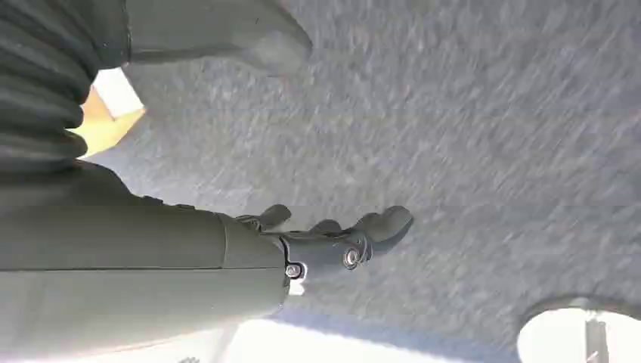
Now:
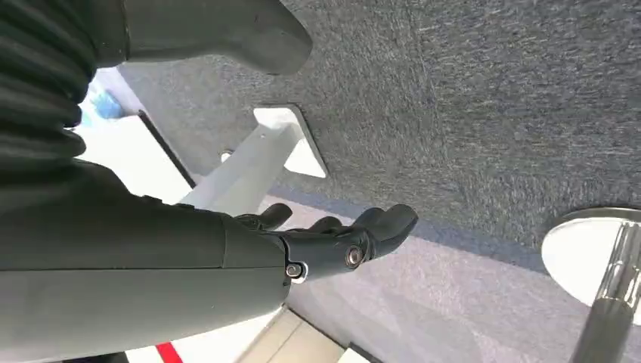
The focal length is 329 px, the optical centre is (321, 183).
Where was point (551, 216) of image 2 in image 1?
[519, 314]
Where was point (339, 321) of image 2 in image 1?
out of view
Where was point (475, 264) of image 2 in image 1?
out of view
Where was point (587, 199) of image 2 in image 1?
[544, 294]
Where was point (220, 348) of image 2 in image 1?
out of view
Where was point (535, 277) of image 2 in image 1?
out of view
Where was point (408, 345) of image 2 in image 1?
out of view
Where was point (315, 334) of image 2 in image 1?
out of view
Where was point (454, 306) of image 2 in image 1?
out of view
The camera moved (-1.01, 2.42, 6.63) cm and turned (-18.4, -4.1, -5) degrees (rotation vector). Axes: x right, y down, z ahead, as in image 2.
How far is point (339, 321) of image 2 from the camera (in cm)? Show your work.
Same point in image 1: out of view, so can't triangulate
Estimated depth ≈ 236.9 cm
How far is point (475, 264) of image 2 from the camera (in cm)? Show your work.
Same point in image 1: out of view, so can't triangulate
Estimated depth ≈ 98.5 cm
